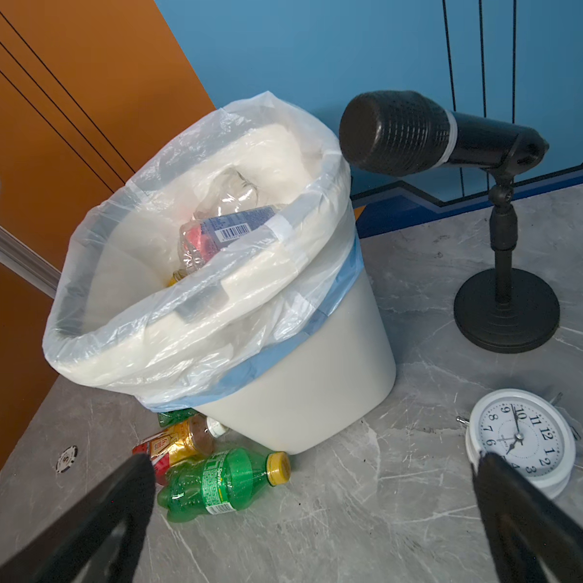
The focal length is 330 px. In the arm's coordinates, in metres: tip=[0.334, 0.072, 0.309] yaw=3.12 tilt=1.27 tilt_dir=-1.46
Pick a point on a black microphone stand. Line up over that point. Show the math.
Black microphone stand: at (507, 310)
Where the gripper would land: (444, 572)
Offset right in the picture ≈ 0.138 m
Offset up in the picture ≈ 0.220 m
Picture right, in the arm's axes = (cos(yaw), sin(yaw)) = (cos(3.12), sin(3.12)) = (-1.000, 0.022)
Picture up, in the arm's axes = (-sin(yaw), cos(yaw)) = (-0.022, -1.000)
Move = offset right · picture right + offset up · picture up = 0.138 · (-1.000, 0.022) + 0.220 · (-0.022, -1.000) = (-0.143, -0.217) m
Target = tip + move = (0.334, 0.072) + (-0.143, -0.217) = (0.191, -0.145) m
Length of the move = √((-0.143)² + (-0.217)²) = 0.260 m
Lined up before the move (within 0.02 m)? 0.260 ≥ 0.02, so no
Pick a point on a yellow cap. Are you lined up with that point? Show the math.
Yellow cap: at (277, 460)
Where the gripper would land: (444, 572)
Offset right in the picture ≈ -0.151 m
Offset up in the picture ≈ 0.095 m
Picture right, in the arm's axes = (cos(yaw), sin(yaw)) = (cos(3.12), sin(3.12)) = (-1.000, 0.022)
Picture up, in the arm's axes = (-sin(yaw), cos(yaw)) = (-0.022, -1.000)
Move = offset right · picture right + offset up · picture up = -0.151 · (-1.000, 0.022) + 0.095 · (-0.022, -1.000) = (0.149, -0.098) m
Target = tip + move = (0.334, 0.072) + (0.149, -0.098) = (0.483, -0.026) m
Length of the move = √(0.149² + (-0.098)²) = 0.178 m
Lined up (within 0.02 m)? 0.178 ≥ 0.02, so no
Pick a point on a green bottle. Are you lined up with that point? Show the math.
Green bottle: at (215, 484)
Where the gripper would land: (444, 572)
Offset right in the picture ≈ -0.219 m
Offset up in the picture ≈ 0.075 m
Picture right, in the arm's axes = (cos(yaw), sin(yaw)) = (cos(3.12), sin(3.12)) = (-1.000, 0.022)
Picture up, in the arm's axes = (-sin(yaw), cos(yaw)) = (-0.022, -1.000)
Move = offset right · picture right + offset up · picture up = -0.219 · (-1.000, 0.022) + 0.075 · (-0.022, -1.000) = (0.217, -0.080) m
Target = tip + move = (0.334, 0.072) + (0.217, -0.080) = (0.551, -0.008) m
Length of the move = √(0.217² + (-0.080)²) = 0.231 m
Lined up (within 0.02 m)? 0.231 ≥ 0.02, so no
